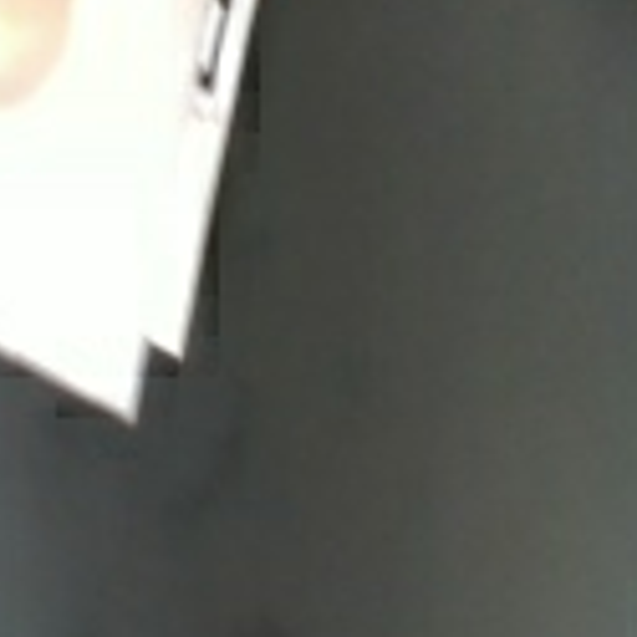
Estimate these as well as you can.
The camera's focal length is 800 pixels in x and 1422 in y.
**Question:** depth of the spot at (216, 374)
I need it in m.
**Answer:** 0.179 metres

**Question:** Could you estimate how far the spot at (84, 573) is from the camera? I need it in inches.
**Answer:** 7.2 inches

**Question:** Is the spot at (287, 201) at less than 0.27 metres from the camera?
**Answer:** yes

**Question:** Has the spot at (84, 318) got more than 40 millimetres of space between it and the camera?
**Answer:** yes

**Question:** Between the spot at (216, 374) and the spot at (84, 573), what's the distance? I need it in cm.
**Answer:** 4.1 centimetres

